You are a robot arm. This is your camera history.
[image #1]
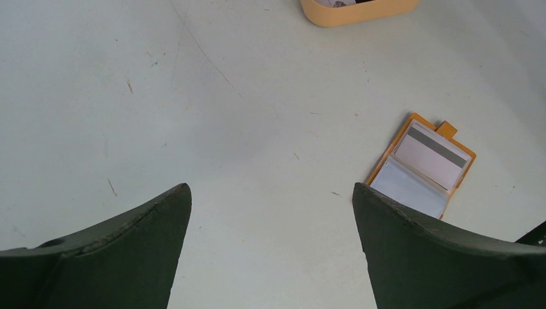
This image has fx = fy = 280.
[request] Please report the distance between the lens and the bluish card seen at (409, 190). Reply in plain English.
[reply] The bluish card seen at (409, 190) sits about 35.8 centimeters away.
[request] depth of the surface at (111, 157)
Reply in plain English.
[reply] It's roughly 36.1 centimeters from the lens.
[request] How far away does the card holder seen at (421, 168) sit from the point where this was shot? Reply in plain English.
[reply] Looks like 36.6 centimeters.
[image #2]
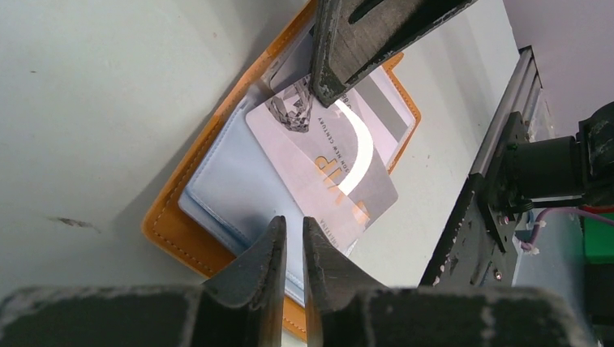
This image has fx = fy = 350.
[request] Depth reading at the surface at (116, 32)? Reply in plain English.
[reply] Close to 12.5 centimeters.
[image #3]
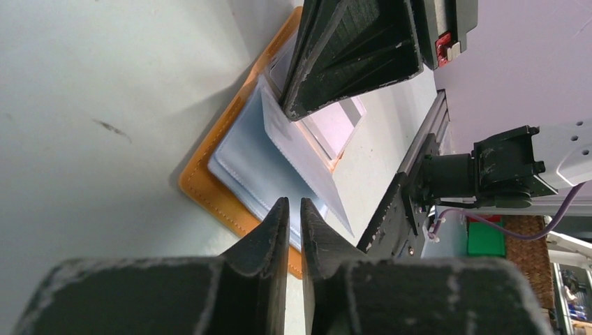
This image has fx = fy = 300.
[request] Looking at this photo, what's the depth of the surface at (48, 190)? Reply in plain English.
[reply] Close to 9.6 centimeters.
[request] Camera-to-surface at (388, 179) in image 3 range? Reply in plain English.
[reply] Close to 34.7 centimeters.
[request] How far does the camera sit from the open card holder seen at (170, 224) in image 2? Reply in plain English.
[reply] Approximately 12.5 centimeters.
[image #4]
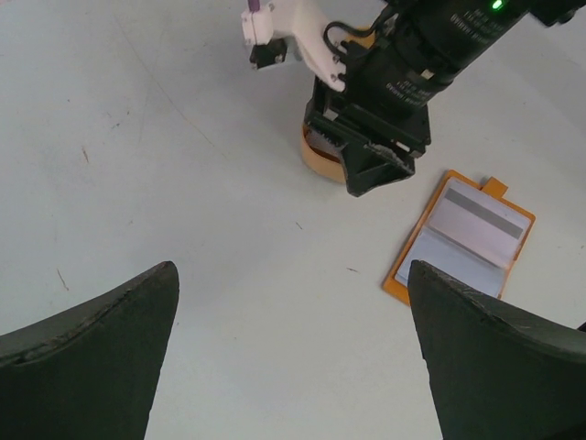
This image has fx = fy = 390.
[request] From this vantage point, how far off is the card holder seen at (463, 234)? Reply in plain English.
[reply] The depth is 40.2 centimeters.
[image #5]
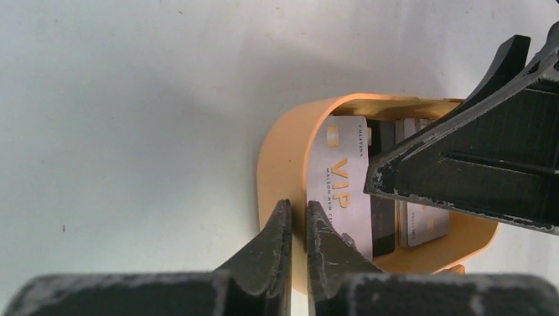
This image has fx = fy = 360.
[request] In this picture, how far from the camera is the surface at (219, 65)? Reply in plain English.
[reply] Close to 16.9 centimeters.
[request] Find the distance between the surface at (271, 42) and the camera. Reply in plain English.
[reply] Close to 18.6 centimeters.
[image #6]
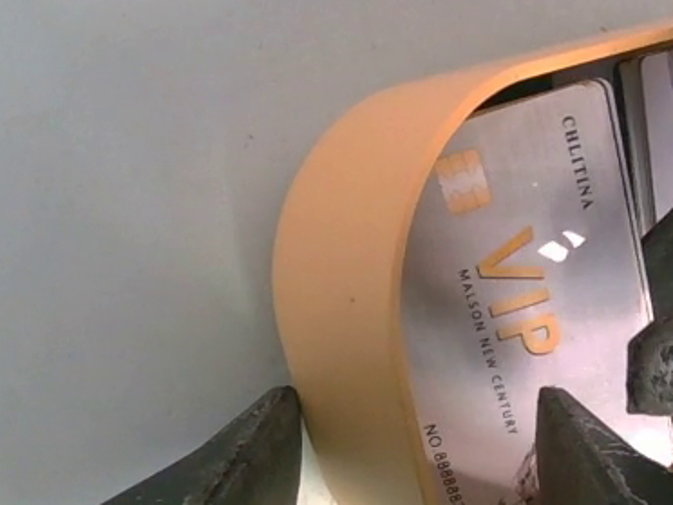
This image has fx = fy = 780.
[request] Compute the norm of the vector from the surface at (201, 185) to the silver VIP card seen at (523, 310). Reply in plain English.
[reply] Looks like 6.5 centimeters.
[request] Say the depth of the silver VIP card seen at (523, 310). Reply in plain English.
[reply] Estimated at 15.0 centimeters.
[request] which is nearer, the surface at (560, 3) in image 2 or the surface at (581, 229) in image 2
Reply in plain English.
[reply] The surface at (560, 3) in image 2, I think.
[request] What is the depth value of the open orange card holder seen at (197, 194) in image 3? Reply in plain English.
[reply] 13.7 centimeters.
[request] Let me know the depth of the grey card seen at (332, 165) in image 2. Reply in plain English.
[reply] Somewhere near 17.9 centimeters.
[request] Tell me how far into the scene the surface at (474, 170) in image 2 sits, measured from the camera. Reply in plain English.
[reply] It's roughly 35.4 centimeters from the lens.
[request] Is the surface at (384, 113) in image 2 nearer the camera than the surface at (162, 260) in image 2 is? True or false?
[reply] false
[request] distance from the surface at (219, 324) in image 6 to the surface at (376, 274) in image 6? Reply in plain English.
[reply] Best guess: 3.8 centimeters.
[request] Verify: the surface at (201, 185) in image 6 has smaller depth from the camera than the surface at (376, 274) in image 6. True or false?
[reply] false
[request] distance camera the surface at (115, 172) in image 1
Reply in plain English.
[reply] About 35.7 centimeters.
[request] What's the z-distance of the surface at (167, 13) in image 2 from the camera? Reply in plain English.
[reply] Around 14.0 centimeters.
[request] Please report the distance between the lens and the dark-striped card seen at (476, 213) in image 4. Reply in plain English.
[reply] 40.8 centimeters from the camera.
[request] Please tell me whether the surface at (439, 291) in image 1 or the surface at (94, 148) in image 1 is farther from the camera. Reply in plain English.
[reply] The farther one is the surface at (94, 148) in image 1.
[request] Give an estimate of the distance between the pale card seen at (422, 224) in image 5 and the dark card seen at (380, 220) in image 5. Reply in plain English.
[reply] 3.4 centimeters or so.
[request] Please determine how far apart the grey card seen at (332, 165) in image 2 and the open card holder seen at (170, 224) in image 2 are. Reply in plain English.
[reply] About 8.5 centimeters.
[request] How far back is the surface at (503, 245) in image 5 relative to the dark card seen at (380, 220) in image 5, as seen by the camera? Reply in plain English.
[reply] Estimated 14.3 centimeters.
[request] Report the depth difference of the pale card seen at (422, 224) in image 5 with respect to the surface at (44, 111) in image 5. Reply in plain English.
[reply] Roughly 9.0 centimeters farther from the camera.
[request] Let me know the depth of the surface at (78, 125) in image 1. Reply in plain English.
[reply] It's about 36.9 centimeters away.
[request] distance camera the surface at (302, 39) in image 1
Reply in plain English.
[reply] Roughly 41.4 centimeters.
